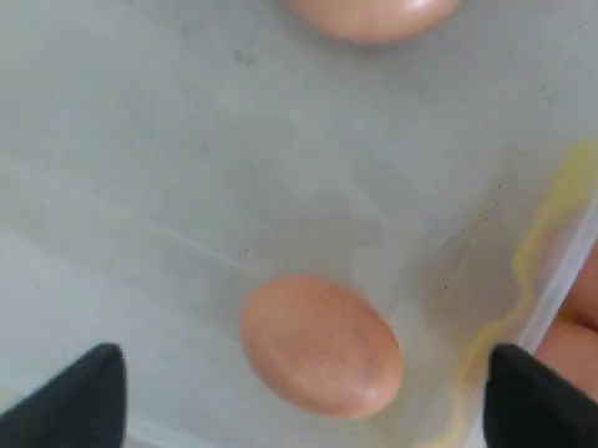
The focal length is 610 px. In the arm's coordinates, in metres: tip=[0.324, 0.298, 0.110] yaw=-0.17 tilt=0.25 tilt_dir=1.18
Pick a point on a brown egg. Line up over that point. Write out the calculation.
Brown egg: at (320, 347)
Spot straight below the gripper: (296, 287)
Gap right in the image ≈ 0.007 m
Gap up in the image ≈ -0.016 m
Image right, in the arm's axes = (cos(yaw), sin(yaw)) = (cos(-0.17), sin(-0.17)) = (0.986, -0.169)
Image up, in the arm's axes = (-sin(yaw), cos(yaw)) = (0.169, 0.986)
Move = gap right × image right + gap up × image up = 0.007 × (0.986, -0.169) + (-0.016) × (0.169, 0.986) = (0.004, -0.017) m
Target = tip + move = (0.324, 0.298) + (0.004, -0.017) = (0.328, 0.281) m
Length of the move = √(0.004² + (-0.017)²) = 0.017 m
Lined up before the move (within 0.02 m)? 0.017 < 0.02, so yes
